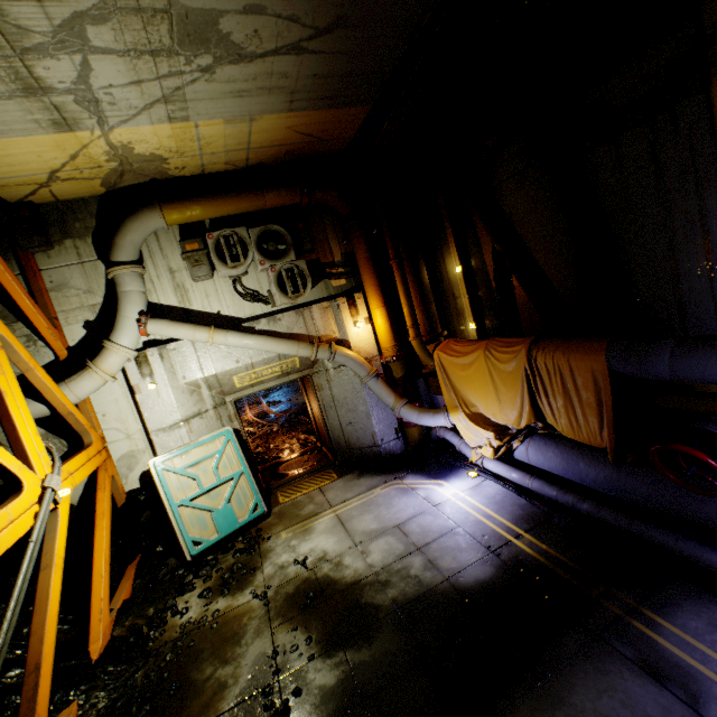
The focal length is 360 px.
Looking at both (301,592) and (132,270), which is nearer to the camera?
(301,592)

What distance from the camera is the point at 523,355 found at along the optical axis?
557 centimetres

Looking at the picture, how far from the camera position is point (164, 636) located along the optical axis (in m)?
5.07

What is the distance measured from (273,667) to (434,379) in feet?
20.1

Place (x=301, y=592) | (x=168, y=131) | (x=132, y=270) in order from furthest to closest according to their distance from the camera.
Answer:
(x=132, y=270) > (x=168, y=131) > (x=301, y=592)

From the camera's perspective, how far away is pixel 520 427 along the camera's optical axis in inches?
246

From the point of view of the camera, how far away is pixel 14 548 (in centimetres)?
613

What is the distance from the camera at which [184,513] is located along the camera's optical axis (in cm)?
668

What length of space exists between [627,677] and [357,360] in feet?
20.3

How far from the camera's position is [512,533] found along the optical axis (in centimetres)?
513

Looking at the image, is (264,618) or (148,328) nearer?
(264,618)

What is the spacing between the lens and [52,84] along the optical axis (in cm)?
421

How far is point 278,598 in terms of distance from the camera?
517cm

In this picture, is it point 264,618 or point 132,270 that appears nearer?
point 264,618

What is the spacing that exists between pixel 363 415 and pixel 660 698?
251 inches

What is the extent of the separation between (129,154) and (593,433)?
8407mm

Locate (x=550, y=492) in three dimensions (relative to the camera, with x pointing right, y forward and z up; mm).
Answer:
(2897, 5406, -2019)

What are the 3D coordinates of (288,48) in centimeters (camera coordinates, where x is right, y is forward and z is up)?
(-91, 468, 404)

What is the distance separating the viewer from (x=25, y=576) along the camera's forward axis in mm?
3855

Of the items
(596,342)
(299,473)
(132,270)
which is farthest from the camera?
(299,473)

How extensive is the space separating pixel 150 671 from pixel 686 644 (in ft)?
19.3

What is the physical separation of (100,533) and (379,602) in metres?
4.74

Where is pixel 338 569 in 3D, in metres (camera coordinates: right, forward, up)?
(-0.30, 5.41, -3.19)
